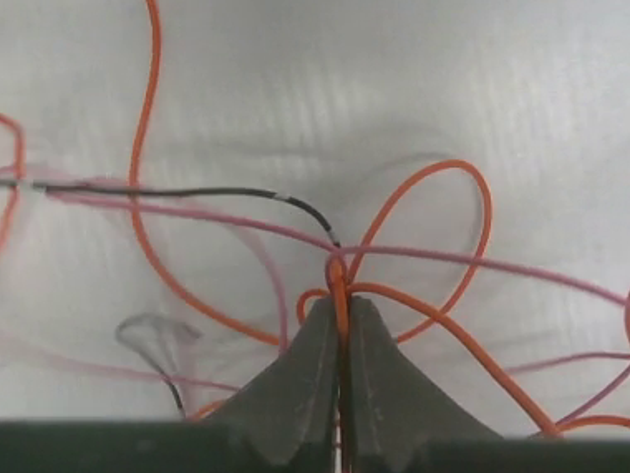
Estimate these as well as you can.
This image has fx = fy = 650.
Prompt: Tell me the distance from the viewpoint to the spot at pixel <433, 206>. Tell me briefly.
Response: I'd say 0.183 m.

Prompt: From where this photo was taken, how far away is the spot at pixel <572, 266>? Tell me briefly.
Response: It's about 0.181 m away.

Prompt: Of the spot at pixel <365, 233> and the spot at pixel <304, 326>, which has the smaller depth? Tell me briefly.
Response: The spot at pixel <304, 326> is the nearer one.

